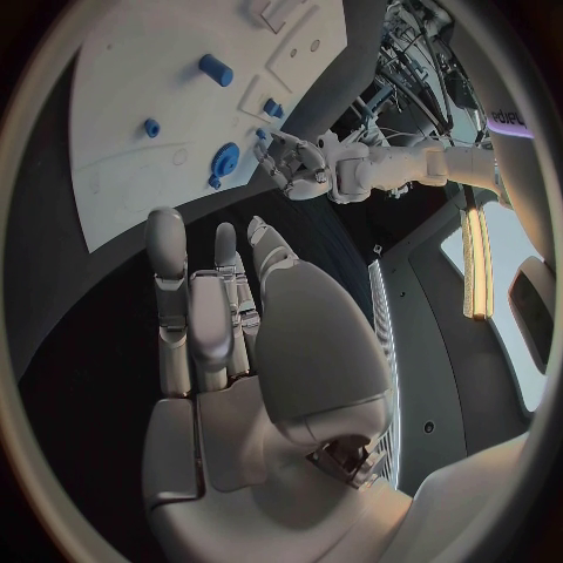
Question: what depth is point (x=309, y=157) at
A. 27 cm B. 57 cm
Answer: A

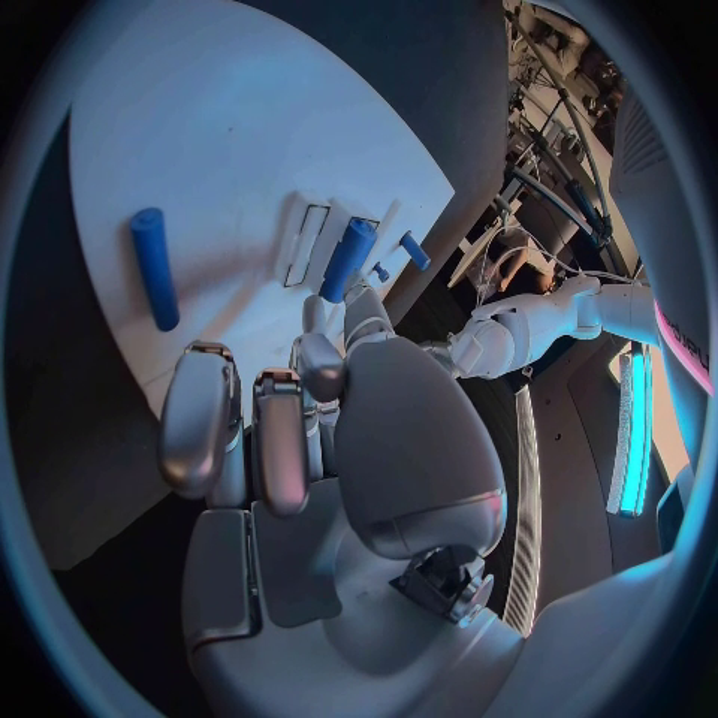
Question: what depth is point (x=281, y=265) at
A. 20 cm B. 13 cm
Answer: B

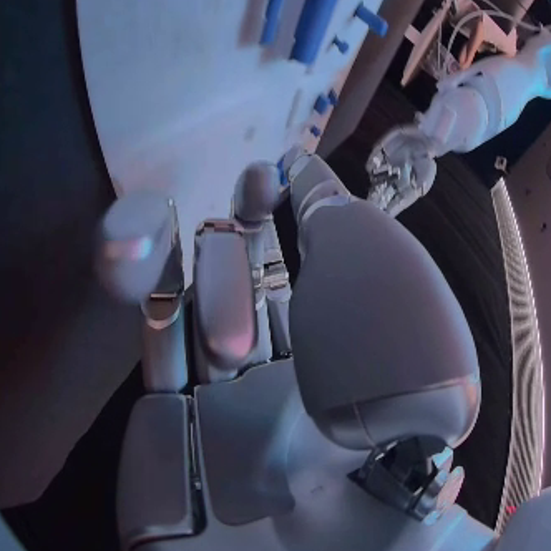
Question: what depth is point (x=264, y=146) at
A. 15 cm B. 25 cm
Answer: B

